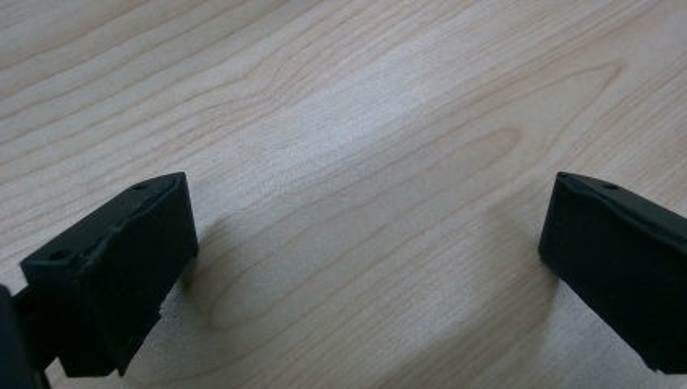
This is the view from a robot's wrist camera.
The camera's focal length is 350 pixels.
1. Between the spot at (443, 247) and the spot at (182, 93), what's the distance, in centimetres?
9.6 cm
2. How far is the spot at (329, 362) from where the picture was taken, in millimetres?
86 mm
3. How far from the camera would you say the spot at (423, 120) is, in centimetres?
11.3 cm
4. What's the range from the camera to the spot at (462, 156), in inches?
4.3 in
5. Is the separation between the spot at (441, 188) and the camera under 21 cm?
yes
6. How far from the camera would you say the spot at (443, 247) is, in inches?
3.8 in
